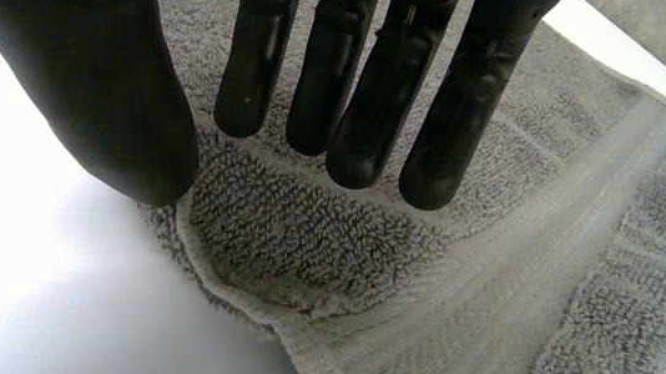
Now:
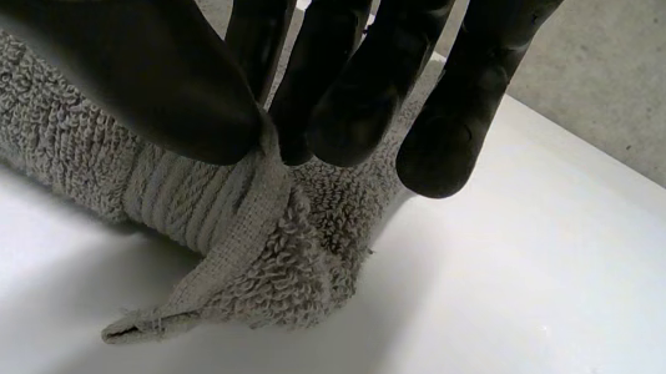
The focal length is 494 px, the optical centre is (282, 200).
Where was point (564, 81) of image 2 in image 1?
out of view
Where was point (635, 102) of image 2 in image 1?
out of view
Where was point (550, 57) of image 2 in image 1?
out of view
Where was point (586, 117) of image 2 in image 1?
out of view
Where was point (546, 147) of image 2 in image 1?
out of view
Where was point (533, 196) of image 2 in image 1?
out of view
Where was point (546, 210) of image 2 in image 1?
out of view
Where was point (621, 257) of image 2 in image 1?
out of view
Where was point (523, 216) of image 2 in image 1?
out of view
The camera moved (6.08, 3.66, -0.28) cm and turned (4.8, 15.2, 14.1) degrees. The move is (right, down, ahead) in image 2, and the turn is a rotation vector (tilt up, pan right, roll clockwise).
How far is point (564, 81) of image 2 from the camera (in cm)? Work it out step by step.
Same point in image 1: out of view, so can't triangulate
Estimated depth ≈ 57.4 cm
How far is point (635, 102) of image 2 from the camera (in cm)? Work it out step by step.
Same point in image 1: out of view, so can't triangulate
Estimated depth ≈ 54.4 cm
